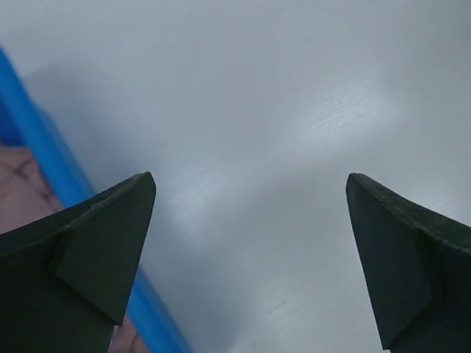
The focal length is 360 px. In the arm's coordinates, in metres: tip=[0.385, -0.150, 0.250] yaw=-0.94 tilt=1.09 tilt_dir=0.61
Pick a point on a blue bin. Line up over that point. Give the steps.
Blue bin: pixel (34, 144)
Spot straight below the gripper: (249, 200)
Gap right in the picture ≈ -0.157 m
Gap up in the picture ≈ 0.036 m
Picture right, in the arm's axes = (cos(yaw), sin(yaw)) = (cos(-0.94), sin(-0.94)) = (0.590, -0.808)
Picture up, in the arm's axes = (-sin(yaw), cos(yaw)) = (0.808, 0.590)
Move = gap right · picture right + gap up · picture up = -0.157 · (0.590, -0.808) + 0.036 · (0.808, 0.590) = (-0.064, 0.148) m
New position = tip + move = (0.385, -0.150) + (-0.064, 0.148) = (0.321, -0.002) m
Distance to move = √((-0.064)² + 0.148²) = 0.161 m
Lined up already (within 0.02 m)? 0.161 ≥ 0.02, so no
